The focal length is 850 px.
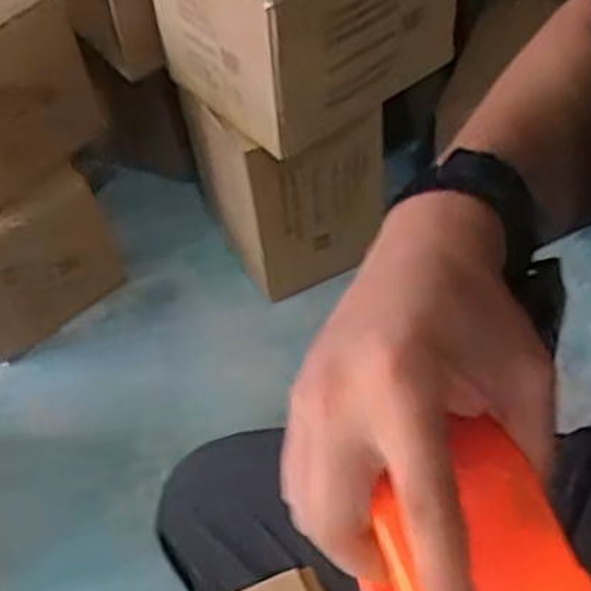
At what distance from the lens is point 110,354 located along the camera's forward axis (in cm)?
140.5

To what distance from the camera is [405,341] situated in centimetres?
28.4

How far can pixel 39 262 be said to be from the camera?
1.36 meters

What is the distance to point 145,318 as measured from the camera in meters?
1.44

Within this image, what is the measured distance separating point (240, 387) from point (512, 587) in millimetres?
1087

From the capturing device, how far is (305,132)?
117.1cm

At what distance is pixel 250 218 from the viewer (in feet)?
4.24

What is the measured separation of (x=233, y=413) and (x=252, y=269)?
259 mm

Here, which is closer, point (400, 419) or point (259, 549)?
point (400, 419)

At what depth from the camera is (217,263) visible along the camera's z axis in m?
1.51

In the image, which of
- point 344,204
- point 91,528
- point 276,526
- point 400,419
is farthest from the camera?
point 344,204

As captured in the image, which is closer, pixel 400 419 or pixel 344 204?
pixel 400 419

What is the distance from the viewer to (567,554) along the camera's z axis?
28.5 cm

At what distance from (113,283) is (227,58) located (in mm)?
493

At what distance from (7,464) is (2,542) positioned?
0.421 feet

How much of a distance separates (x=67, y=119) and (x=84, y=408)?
1.439ft

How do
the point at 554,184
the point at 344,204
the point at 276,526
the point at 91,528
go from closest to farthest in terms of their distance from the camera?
1. the point at 554,184
2. the point at 276,526
3. the point at 91,528
4. the point at 344,204

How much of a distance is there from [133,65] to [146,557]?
2.321ft

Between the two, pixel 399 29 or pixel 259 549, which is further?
pixel 399 29

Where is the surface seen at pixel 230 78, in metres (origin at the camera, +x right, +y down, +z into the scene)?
(-0.082, -0.276, 1.143)

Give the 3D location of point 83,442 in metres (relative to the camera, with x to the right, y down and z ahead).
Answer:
(-0.325, 0.228, 1.305)

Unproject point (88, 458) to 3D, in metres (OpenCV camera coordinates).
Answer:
(-0.313, 0.249, 1.288)

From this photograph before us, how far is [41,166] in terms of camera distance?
134.0 cm
